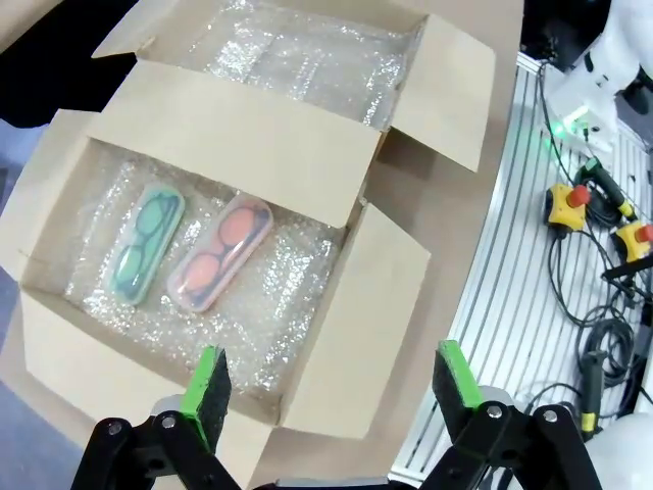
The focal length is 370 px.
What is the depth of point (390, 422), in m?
0.434
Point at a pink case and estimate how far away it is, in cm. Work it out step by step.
Location: (219, 253)
Opposite edges: (200, 237), (240, 268)
Apparent size = √((240 - 200)² + (268 - 237)²) = 51 px
Physical size ≈ 6.6 cm
Distance from the camera = focal length × physical size / apparent size = 370 × 6.6 / 51 = 47.9 cm
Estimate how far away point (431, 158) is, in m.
0.519
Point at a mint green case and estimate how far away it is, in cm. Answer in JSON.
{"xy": [146, 243], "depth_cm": 44.8}
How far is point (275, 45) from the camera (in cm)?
52.8
